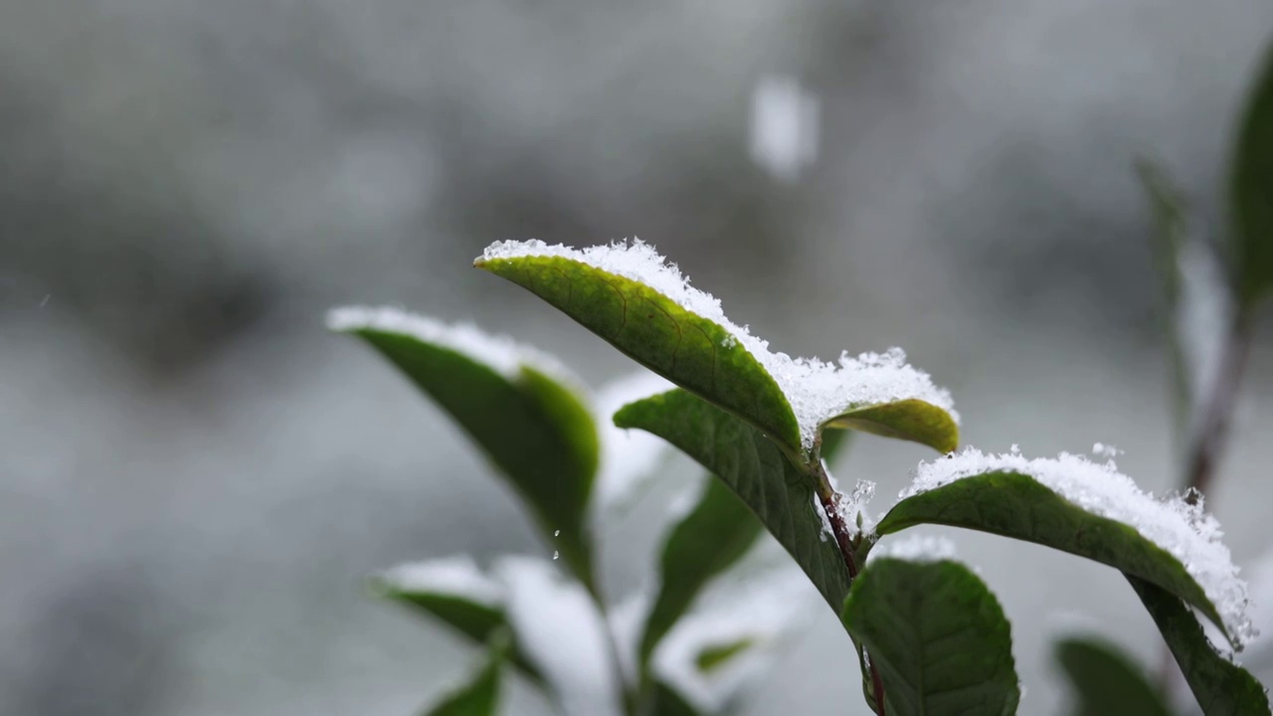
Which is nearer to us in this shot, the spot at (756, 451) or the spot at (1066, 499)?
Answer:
The spot at (1066, 499) is nearer.
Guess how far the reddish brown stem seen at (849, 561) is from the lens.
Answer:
About 16.8 cm from the camera.
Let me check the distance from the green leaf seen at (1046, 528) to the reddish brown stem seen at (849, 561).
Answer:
Somewhere around 2.7 cm.
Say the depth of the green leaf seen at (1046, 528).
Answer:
The green leaf seen at (1046, 528) sits about 16.0 cm away.
